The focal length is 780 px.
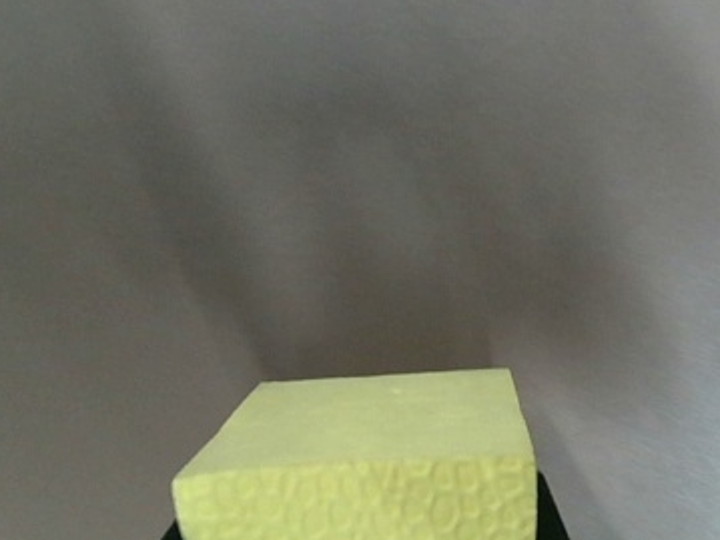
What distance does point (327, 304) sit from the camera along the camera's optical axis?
22.6 centimetres

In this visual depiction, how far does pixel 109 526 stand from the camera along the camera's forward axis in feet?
0.822

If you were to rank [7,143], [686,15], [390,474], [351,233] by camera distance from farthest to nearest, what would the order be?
[7,143], [351,233], [686,15], [390,474]

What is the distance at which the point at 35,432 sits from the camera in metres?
0.255

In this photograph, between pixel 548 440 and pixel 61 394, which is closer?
pixel 548 440

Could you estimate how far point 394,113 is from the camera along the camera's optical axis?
216mm

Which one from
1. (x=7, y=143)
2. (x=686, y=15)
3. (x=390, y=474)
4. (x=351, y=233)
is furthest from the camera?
(x=7, y=143)

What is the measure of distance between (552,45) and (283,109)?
0.078 m

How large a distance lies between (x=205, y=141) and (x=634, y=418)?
0.475ft

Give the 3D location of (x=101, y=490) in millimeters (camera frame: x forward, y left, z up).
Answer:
(250, 79, -68)

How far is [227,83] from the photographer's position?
0.751 feet

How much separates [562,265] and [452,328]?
35 millimetres

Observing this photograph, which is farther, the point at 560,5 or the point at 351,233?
the point at 351,233

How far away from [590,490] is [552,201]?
0.079 m

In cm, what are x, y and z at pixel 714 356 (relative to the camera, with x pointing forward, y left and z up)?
(19.7, -9.3, -2.3)

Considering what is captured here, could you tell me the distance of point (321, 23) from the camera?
0.220m

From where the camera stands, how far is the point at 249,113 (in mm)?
228

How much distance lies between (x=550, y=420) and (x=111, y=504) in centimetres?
13.7

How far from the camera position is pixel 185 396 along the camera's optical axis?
9.45 inches

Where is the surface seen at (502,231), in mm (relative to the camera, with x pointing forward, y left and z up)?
(210, -39, 11)

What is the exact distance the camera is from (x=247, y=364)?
234 millimetres

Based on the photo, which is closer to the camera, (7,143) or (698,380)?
(698,380)

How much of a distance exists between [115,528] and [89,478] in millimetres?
17
